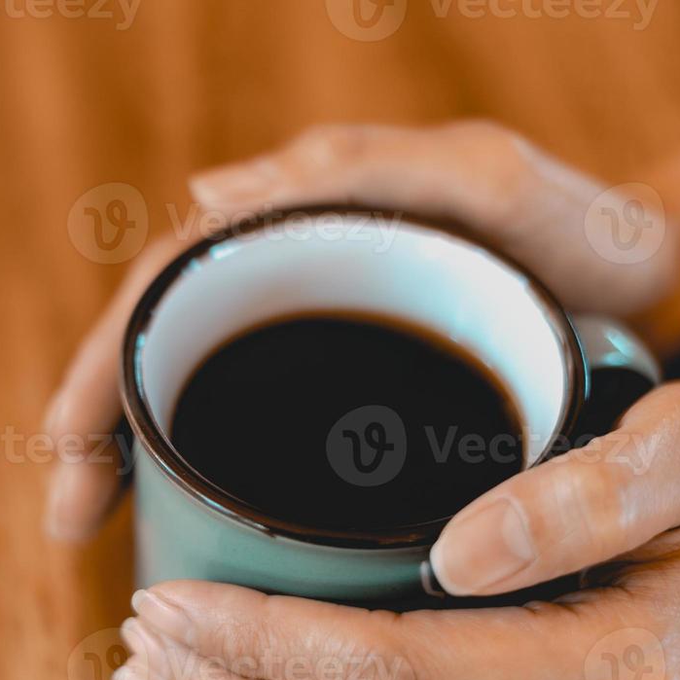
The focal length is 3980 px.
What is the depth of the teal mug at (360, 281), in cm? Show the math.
Edge pixels: (119, 382), (658, 382)
Physical size ~ 10.3 cm
Size in pixels = 658 - 119 = 539 px
Depth = focal length * physical size / size in pixels = 3980 * 10.3 / 539 = 76.1 cm
